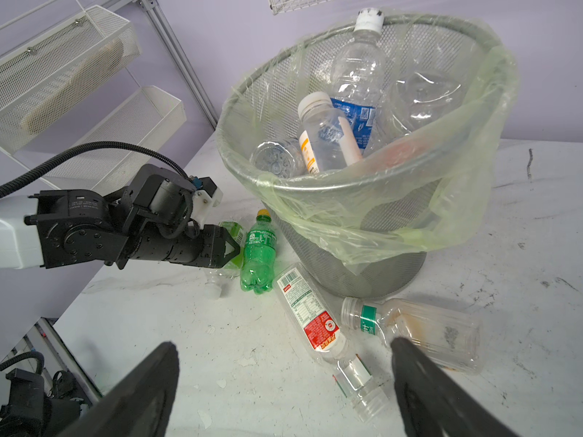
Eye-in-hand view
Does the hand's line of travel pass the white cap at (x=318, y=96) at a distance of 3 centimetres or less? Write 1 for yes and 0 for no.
0
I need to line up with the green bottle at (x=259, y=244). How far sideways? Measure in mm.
left 34 millimetres
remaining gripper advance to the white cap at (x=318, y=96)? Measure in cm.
23.7 centimetres
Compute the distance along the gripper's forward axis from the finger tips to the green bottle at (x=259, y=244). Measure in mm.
313 millimetres
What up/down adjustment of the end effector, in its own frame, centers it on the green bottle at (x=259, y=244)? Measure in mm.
down 165 millimetres
